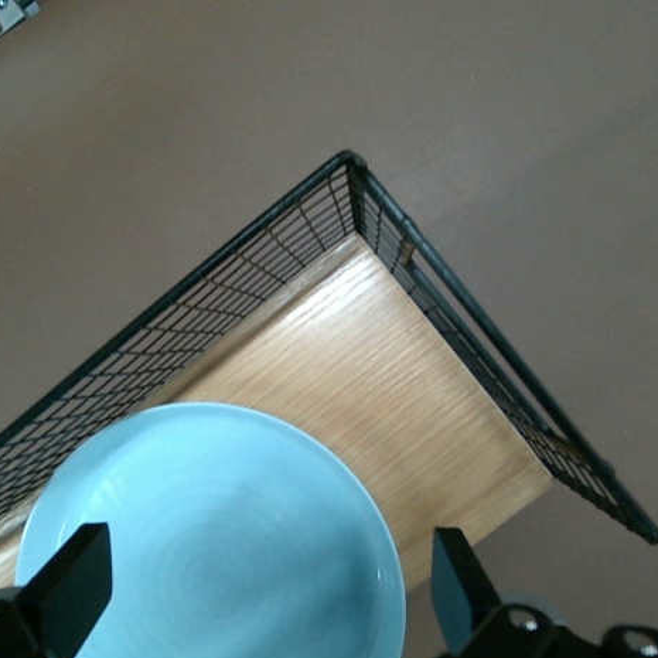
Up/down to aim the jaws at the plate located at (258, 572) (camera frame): Down.
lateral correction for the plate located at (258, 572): Left.
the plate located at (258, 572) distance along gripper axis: 7.5 centimeters.
